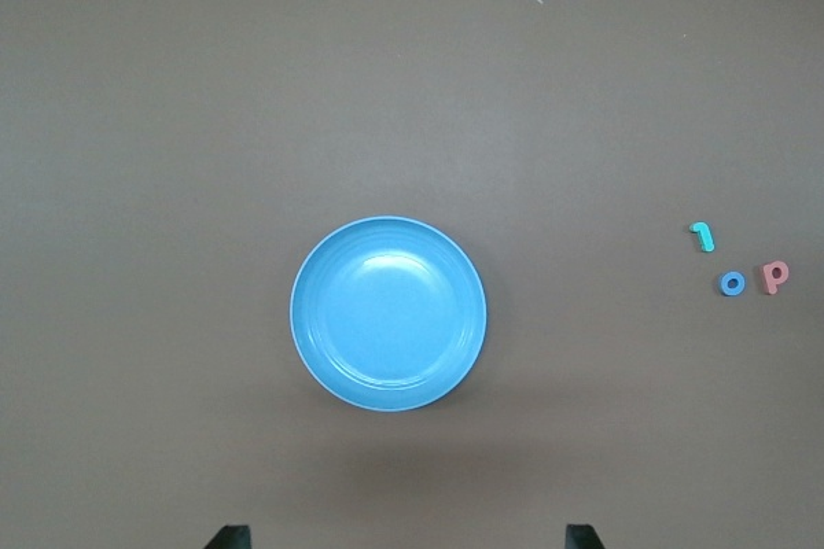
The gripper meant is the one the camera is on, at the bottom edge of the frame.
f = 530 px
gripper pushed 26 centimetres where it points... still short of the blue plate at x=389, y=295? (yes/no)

Yes

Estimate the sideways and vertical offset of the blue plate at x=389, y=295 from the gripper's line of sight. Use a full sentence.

Pointing the fingers straight at the blue plate at x=389, y=295 calls for a shift of 4.7 centimetres left and 6.9 centimetres up.

